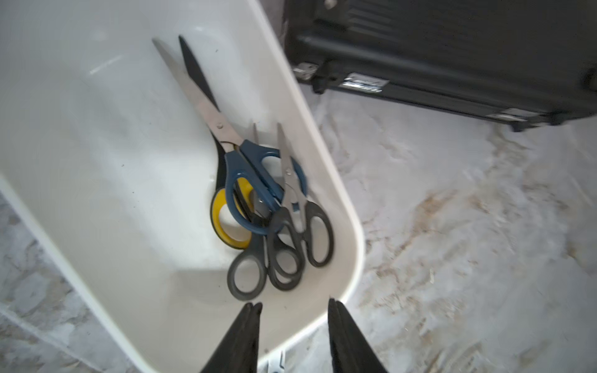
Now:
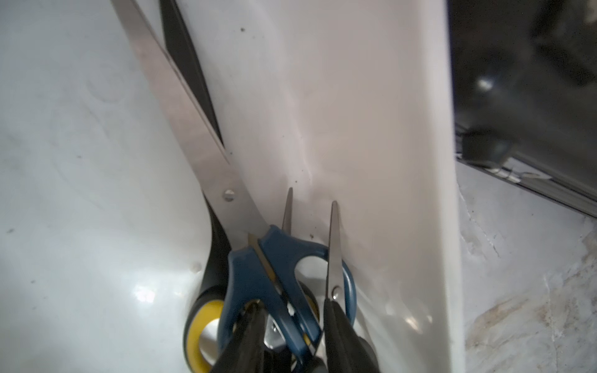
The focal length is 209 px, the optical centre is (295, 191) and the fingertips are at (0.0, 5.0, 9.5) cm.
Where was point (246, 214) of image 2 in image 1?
[230, 132]
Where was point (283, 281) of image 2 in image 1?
[257, 168]
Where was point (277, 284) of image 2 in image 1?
[253, 169]
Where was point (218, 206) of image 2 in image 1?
[215, 131]
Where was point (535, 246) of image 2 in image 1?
[443, 148]
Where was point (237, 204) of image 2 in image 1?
[224, 129]
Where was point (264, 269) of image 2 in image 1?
[244, 161]
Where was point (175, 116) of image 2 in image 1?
[191, 95]
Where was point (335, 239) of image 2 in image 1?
[282, 144]
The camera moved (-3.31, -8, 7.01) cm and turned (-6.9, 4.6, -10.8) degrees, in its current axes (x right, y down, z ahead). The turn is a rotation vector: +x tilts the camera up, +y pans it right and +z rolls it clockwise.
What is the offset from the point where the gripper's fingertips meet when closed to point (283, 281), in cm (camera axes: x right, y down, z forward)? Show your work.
Same point in image 1: (257, 168)
Lens distortion: small
With the camera's turn undone = (257, 168) rotated by (6.9, -4.6, 10.8) degrees = (246, 133)
Shift in y = 133 - 281 = -148 px
Pixels from centre = 133 - 191 = -58 px
Depth = (focal length × move down - pixels from centre × move ahead) / shift = (209 × (-8) - (-58) × 7.01) / (-148) = (-1672 - (-406.58)) / (-148) = -1265.42 / (-148) = 8.6 cm
Right of the camera ≈ -0.5 cm
Down from the camera ≈ 3.4 cm
Offset = (right, down, depth) - fingertips = (-0.5, 3.4, 8.6) - (0.0, 5.0, 9.5) = (-0.5, -1.6, -0.9) cm
Would the fingertips close on that exact spot? no
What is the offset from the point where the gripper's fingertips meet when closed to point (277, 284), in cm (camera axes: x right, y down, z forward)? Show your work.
Same point in image 1: (253, 169)
Lens distortion: small
With the camera's turn undone = (253, 169) rotated by (6.9, -4.6, 10.8) degrees = (242, 133)
Shift in y = 133 - 284 = -151 px
Pixels from centre = 133 - 191 = -58 px
Depth = (focal length × move down - pixels from centre × move ahead) / shift = (209 × (-8) - (-58) × 7.01) / (-151) = (-1672 - (-406.58)) / (-151) = -1265.42 / (-151) = 8.4 cm
Right of the camera ≈ -0.7 cm
Down from the camera ≈ 3.5 cm
Offset = (right, down, depth) - fingertips = (-0.7, 3.5, 8.4) - (0.0, 5.0, 9.5) = (-0.7, -1.5, -1.1) cm
Would the fingertips close on that exact spot? no
